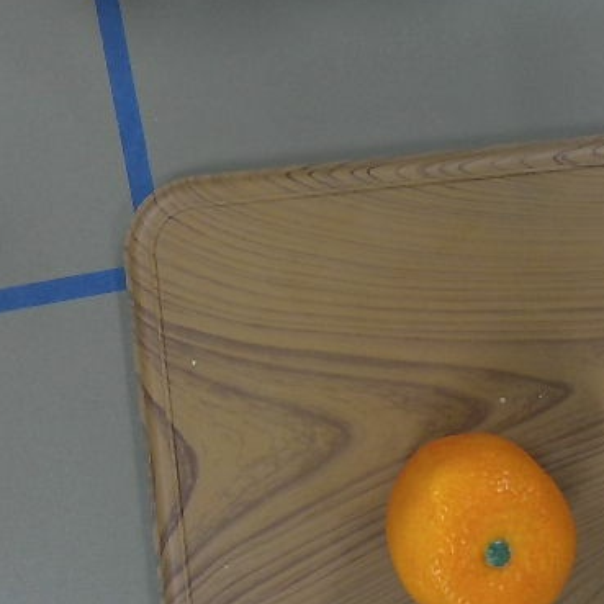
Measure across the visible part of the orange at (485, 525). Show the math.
Actual size ≈ 6.8 cm
Edge pixels: (413, 598), (543, 469)
Size in pixels = √((543 − 413)² + (598 − 469)²) = 183 px
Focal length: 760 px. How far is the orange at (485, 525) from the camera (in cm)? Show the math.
Distance = focal length × actual size / size in pixels = 760 × 6.8 / 183 = 28.2 cm
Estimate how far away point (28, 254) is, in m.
0.33
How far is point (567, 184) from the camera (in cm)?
33.3
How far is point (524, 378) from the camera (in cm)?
33.1
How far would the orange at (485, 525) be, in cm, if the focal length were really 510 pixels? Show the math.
Distance = focal length × actual size / size in pixels = 510 × 6.8 / 183 = 19.0 cm
